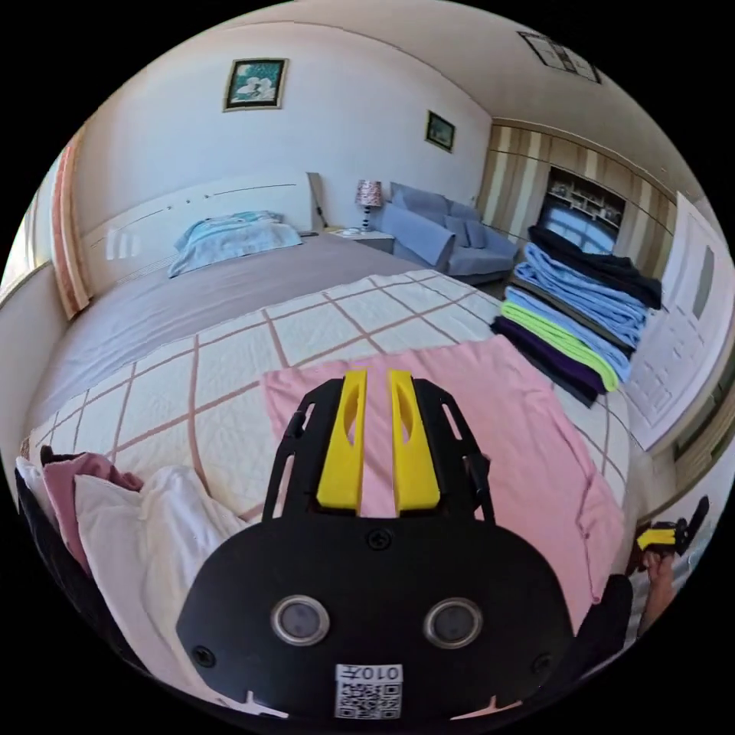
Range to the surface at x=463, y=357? 409 millimeters
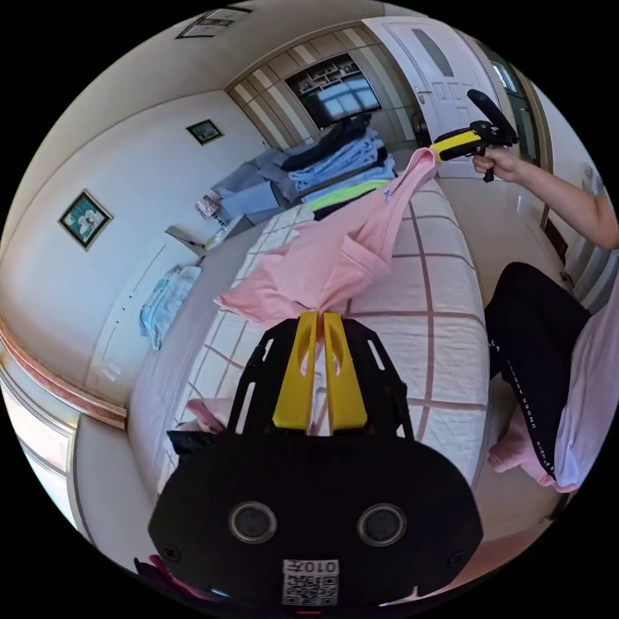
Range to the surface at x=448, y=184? 1206 millimeters
